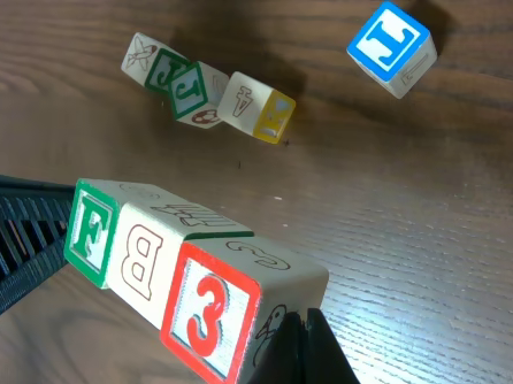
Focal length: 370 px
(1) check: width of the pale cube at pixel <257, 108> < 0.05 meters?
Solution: Yep.
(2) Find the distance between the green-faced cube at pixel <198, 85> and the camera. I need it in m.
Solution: 0.231
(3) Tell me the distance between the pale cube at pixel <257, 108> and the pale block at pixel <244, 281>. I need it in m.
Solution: 0.144
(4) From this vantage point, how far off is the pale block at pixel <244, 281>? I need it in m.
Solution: 0.086
